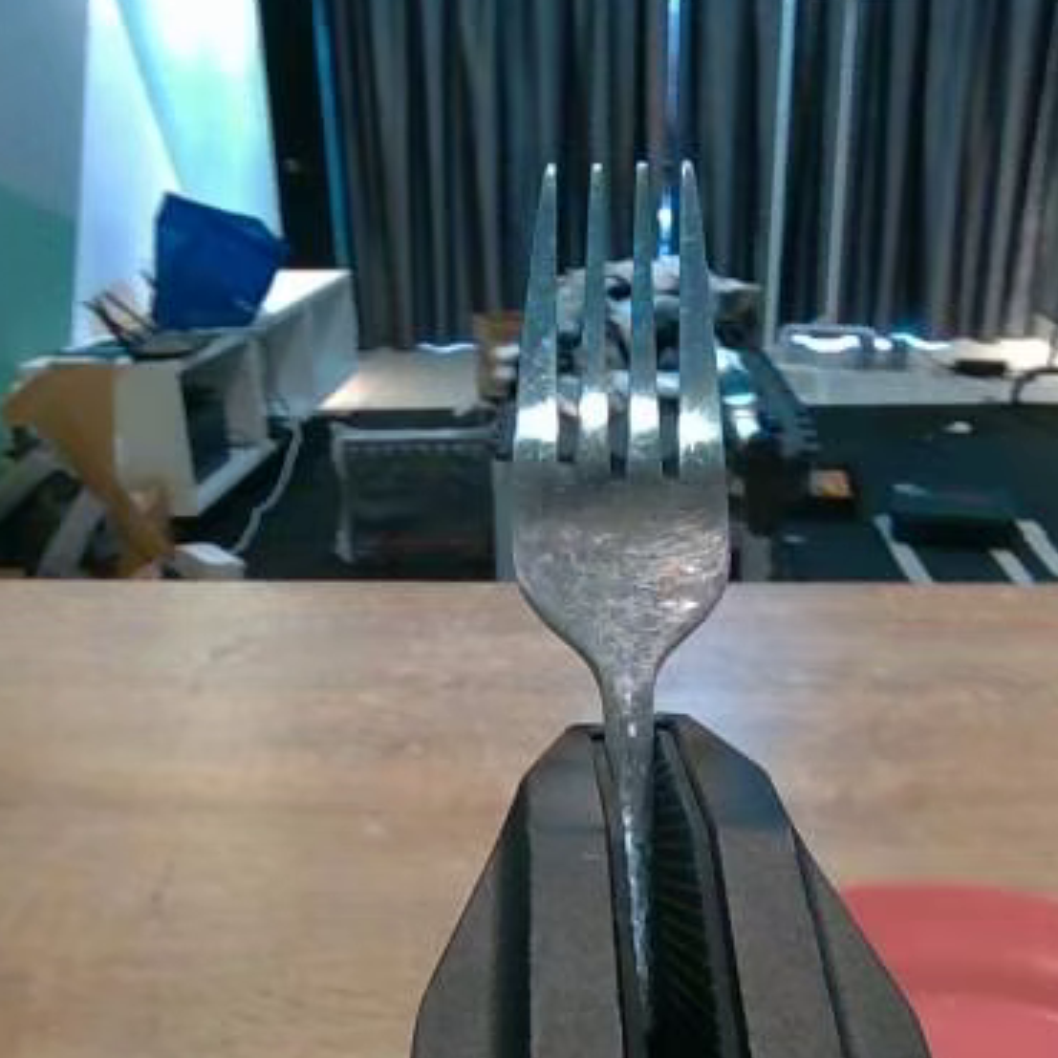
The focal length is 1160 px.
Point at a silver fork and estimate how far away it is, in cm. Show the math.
Pixel: (620, 529)
Opposite edges: (517, 576), (727, 568)
Size in pixels = sqrt((727 - 517)**2 + (576 - 568)**2) = 210 px
Real size ~ 2.2 cm
Distance = focal length * real size / size in pixels = 1160 * 2.2 / 210 = 12.2 cm
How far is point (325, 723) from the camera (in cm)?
51.5
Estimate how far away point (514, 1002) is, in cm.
7.1
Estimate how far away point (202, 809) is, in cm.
45.5
